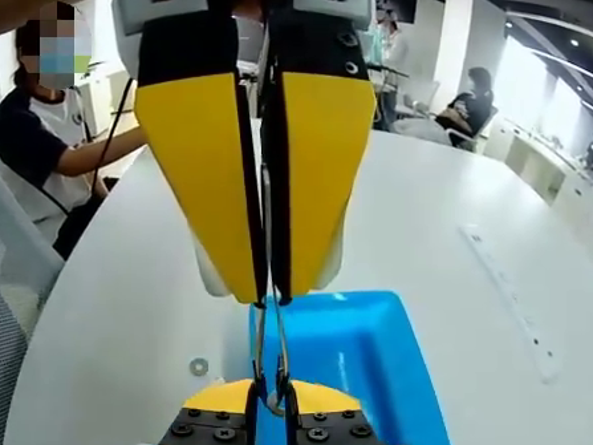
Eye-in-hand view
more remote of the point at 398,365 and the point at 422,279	the point at 422,279
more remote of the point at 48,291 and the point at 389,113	the point at 389,113
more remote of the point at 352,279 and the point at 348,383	the point at 352,279
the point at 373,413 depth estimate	17.7 cm
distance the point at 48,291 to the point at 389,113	283.8 cm
